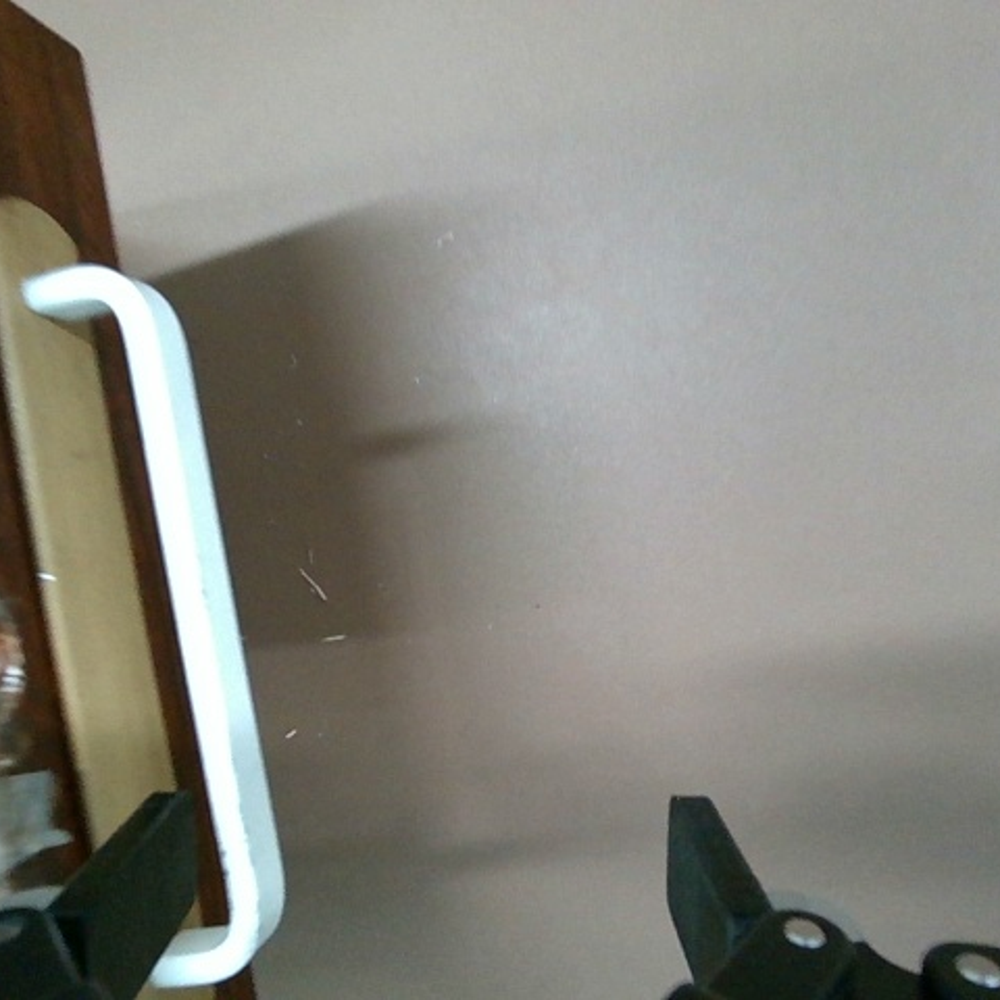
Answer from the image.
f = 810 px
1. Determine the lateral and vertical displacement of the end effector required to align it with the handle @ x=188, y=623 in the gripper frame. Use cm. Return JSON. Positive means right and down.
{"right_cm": -5.2, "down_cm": -3.7}
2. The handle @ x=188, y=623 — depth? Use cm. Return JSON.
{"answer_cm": 17.1}
